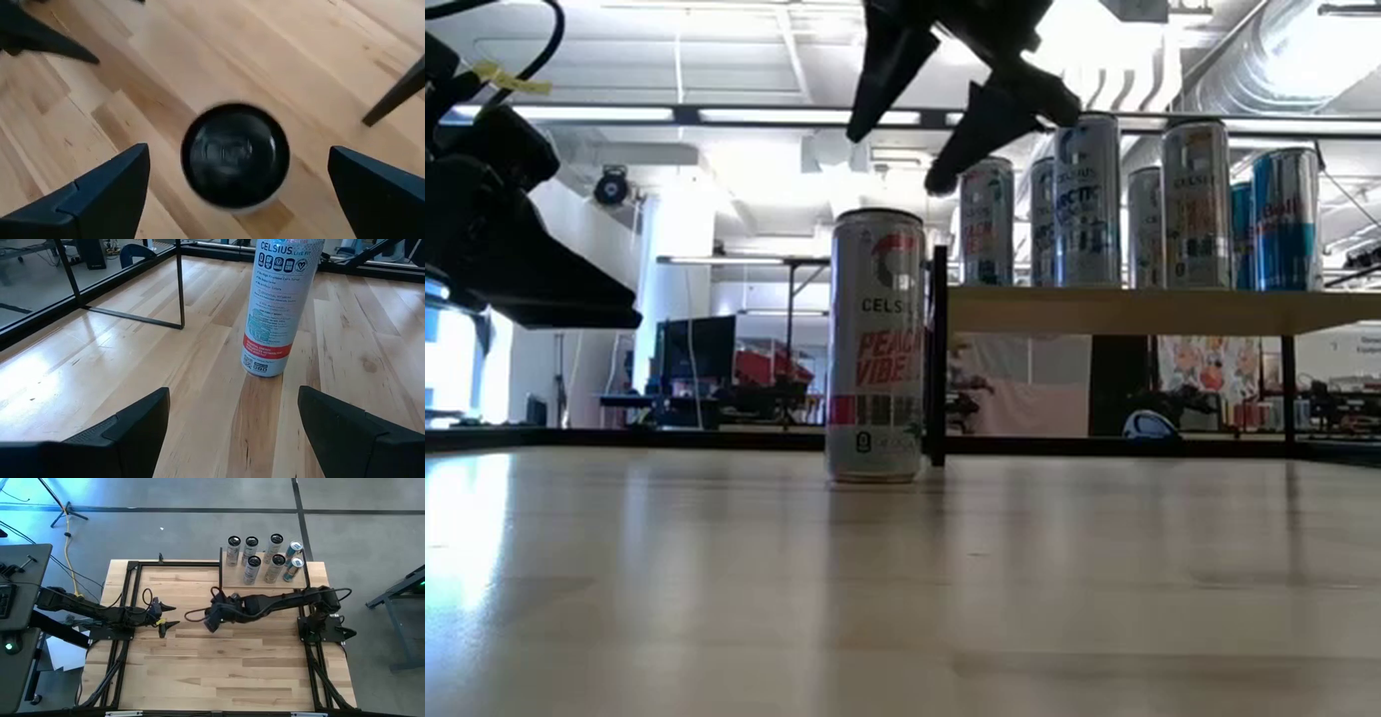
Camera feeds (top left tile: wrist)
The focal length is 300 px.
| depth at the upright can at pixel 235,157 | 0.15 metres |
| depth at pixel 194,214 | 0.29 metres |
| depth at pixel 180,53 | 0.35 metres |
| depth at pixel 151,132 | 0.32 metres |
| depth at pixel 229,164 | 0.15 metres |
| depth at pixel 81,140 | 0.33 metres |
